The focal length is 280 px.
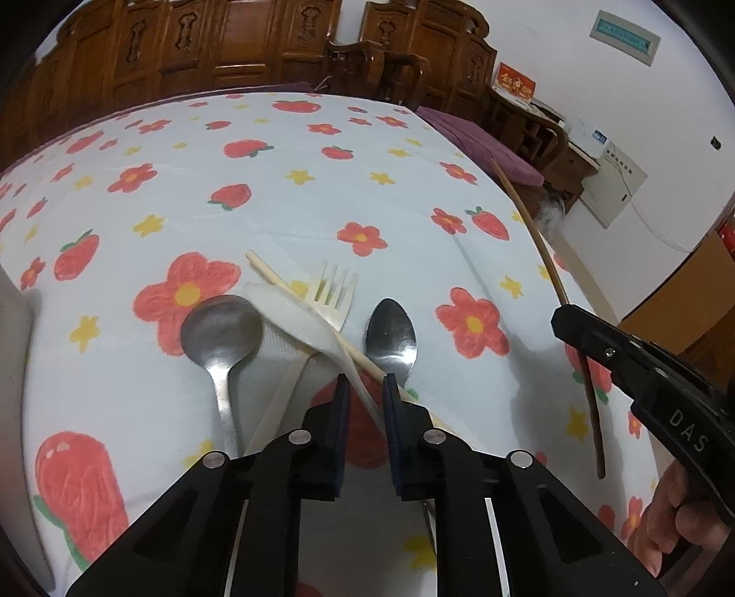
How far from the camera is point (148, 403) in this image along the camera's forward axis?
100 mm

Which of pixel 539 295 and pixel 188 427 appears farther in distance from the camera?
pixel 539 295

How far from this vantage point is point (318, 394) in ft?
0.421

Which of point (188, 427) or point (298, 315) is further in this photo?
point (298, 315)

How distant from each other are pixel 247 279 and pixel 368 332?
0.253 feet

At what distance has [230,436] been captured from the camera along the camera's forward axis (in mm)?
105

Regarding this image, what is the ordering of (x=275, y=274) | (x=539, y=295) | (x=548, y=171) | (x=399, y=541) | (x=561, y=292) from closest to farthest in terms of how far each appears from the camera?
(x=399, y=541) → (x=561, y=292) → (x=275, y=274) → (x=539, y=295) → (x=548, y=171)

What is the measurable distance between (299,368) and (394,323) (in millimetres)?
53

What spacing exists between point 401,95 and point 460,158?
0.457m

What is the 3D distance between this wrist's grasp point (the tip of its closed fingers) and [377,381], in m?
0.009

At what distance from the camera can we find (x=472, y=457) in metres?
0.065

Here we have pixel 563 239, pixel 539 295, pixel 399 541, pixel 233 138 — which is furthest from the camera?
pixel 563 239

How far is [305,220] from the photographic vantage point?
0.194 meters

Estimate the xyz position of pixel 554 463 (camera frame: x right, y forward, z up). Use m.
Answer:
(0.121, 0.133, -0.097)

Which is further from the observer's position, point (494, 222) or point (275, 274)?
point (494, 222)

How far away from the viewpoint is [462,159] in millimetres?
364

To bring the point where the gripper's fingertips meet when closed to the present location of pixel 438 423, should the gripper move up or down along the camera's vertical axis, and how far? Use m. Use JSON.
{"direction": "down", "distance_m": 0.022}

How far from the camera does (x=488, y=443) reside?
0.437ft

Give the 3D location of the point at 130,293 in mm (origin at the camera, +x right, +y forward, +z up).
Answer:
(-142, 126, 12)

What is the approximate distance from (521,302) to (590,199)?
5.128 feet

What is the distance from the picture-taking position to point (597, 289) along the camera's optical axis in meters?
1.182

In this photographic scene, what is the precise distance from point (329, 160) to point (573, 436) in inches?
12.76

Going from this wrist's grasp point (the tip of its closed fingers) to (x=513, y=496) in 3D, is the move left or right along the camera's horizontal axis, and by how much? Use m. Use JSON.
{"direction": "right", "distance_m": 0.037}

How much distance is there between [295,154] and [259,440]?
26.0 cm

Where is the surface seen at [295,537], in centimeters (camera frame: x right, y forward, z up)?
(-1.6, 4.6, -4.9)

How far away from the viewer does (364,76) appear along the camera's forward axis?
471mm

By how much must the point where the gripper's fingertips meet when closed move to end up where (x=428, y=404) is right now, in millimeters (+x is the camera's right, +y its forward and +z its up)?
(32, 8, -13)
